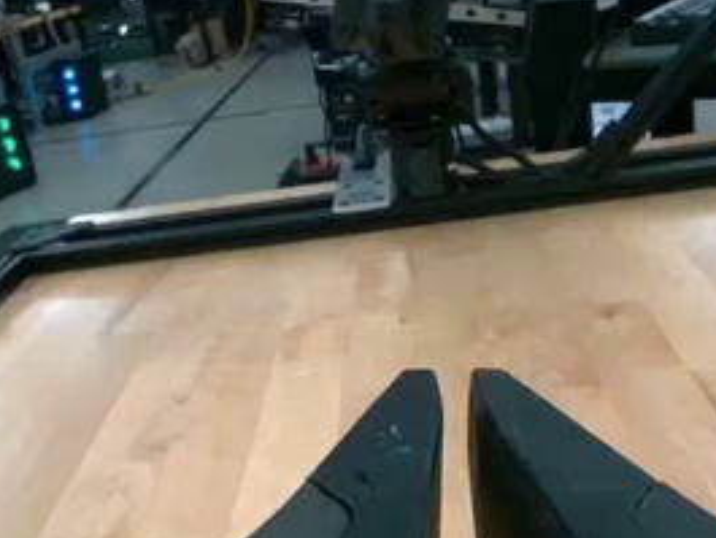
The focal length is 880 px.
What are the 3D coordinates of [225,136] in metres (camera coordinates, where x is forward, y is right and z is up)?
(4.912, -0.738, 0.738)

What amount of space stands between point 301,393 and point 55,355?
0.680 feet

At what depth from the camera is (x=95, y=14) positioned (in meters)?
5.603

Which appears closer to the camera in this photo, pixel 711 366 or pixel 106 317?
pixel 711 366

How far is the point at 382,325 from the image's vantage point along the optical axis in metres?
0.574

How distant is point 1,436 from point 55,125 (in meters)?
5.594

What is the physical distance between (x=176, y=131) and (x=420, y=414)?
17.190 ft

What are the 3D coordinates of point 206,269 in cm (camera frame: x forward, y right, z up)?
(73.0, -12.5, 0.0)

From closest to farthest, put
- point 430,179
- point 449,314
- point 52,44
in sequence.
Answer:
point 449,314 → point 430,179 → point 52,44

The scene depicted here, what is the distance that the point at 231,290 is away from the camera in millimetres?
680

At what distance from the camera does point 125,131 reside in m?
5.381

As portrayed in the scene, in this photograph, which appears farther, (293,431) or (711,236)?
(711,236)

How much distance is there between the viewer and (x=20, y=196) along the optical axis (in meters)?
4.704

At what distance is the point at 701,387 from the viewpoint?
0.444m

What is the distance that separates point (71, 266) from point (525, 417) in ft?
2.435

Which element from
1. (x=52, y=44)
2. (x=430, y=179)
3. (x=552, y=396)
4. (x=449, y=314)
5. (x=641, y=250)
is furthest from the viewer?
(x=52, y=44)

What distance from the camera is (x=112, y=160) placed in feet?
16.091

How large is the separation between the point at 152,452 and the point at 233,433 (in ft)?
0.144

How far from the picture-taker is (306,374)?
1.732ft

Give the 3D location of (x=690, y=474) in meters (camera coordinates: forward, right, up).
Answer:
(0.381, 0.146, -0.090)

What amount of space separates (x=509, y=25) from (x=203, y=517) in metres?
0.362

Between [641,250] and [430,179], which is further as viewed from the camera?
[430,179]

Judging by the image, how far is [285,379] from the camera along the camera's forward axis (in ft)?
1.722
